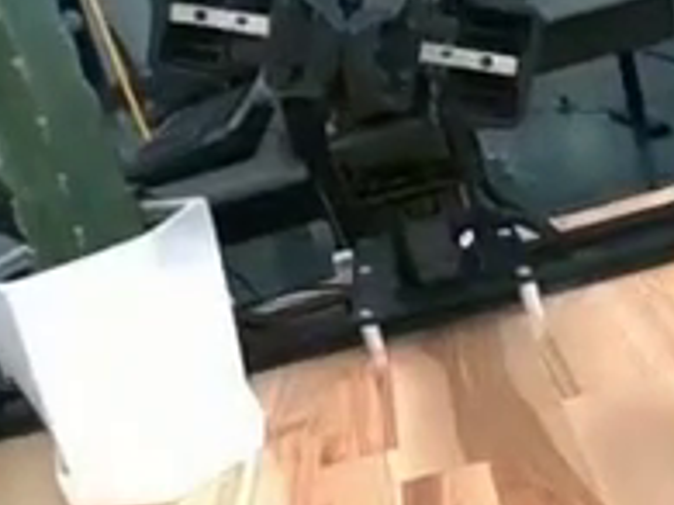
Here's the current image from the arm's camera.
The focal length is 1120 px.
The actual distance between the spot at <295, 223> and the spot at <444, 143> is close to 42.7 centimetres.
The Euclidean distance from the spot at <53, 77> to the spot at <101, 382> measures 16.1 centimetres.
The camera sees the spot at <444, 479> at a depth of 53.1 centimetres.
Judging by eye, the spot at <101, 382> is 58.0 centimetres from the camera.
The camera is separated from the spot at <637, 472> by 48.6 centimetres.
As the crow flies, the spot at <402, 188> to the spot at <444, 479> is 26.3 centimetres.
